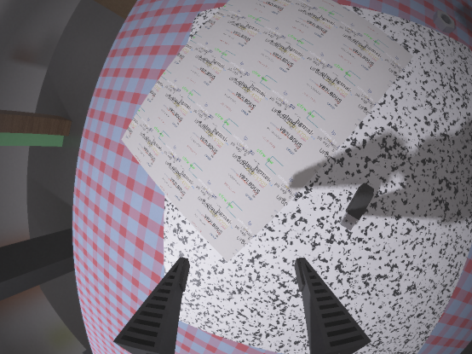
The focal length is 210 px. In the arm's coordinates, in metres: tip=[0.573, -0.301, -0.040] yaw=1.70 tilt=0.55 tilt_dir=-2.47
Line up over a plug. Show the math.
Plug: at (357, 206)
Where the gripper would land: (259, 239)
Error right in the picture ≈ 0.088 m
Error up in the picture ≈ 0.038 m
Picture right, in the arm's axes = (cos(yaw), sin(yaw)) = (cos(1.70), sin(1.70)) = (-0.129, 0.992)
Picture up, in the arm's axes = (-sin(yaw), cos(yaw)) = (-0.992, -0.129)
Move = error right · picture right + error up · picture up = 0.088 · (-0.129, 0.992) + 0.038 · (-0.992, -0.129) = (-0.049, 0.082) m
New position = tip + move = (0.573, -0.301) + (-0.049, 0.082) = (0.524, -0.219) m
Length of the move = √((-0.049)² + 0.082²) = 0.096 m
Lined up before moving (within 0.02 m)? 0.096 ≥ 0.02, so no
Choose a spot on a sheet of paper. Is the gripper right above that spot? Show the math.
Sheet of paper: at (259, 107)
Where the gripper would land: (259, 239)
Error right in the picture ≈ -0.001 m
Error up in the picture ≈ 0.125 m
Picture right, in the arm's axes = (cos(yaw), sin(yaw)) = (cos(1.70), sin(1.70)) = (-0.129, 0.992)
Picture up, in the arm's axes = (-sin(yaw), cos(yaw)) = (-0.992, -0.129)
Move = error right · picture right + error up · picture up = -0.001 · (-0.129, 0.992) + 0.125 · (-0.992, -0.129) = (-0.124, -0.017) m
New position = tip + move = (0.573, -0.301) + (-0.124, -0.017) = (0.449, -0.318) m
Length of the move = √((-0.124)² + (-0.017)²) = 0.125 m
Lined up (within 0.02 m)? 0.125 ≥ 0.02, so no
